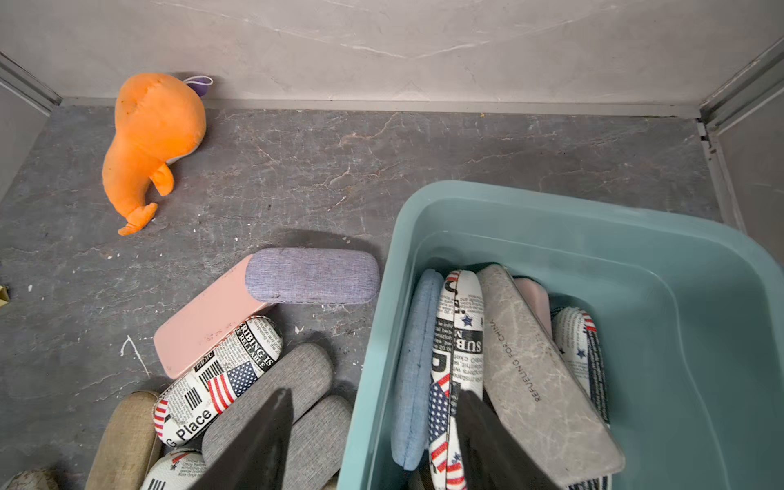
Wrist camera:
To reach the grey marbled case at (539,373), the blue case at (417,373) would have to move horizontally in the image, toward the right.
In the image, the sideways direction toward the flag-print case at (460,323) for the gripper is right.
